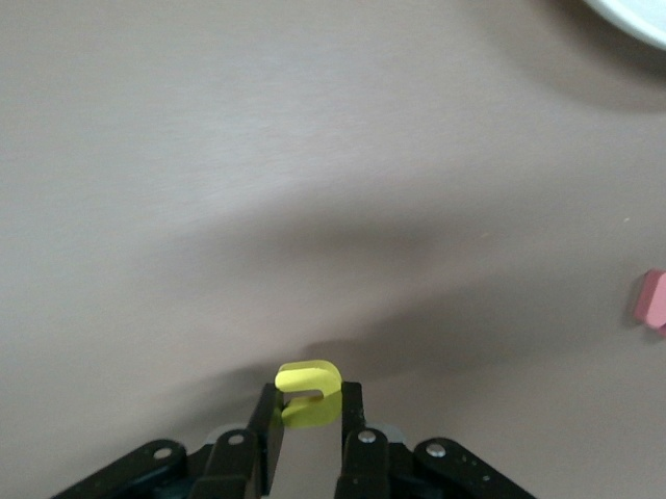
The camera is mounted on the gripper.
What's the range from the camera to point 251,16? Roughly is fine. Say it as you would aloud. one hundred fifty-nine millimetres
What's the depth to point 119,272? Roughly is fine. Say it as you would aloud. one hundred seventy-three millimetres
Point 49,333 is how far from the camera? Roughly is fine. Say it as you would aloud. one hundred seventy-seven millimetres
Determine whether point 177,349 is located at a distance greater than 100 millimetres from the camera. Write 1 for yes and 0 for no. 1
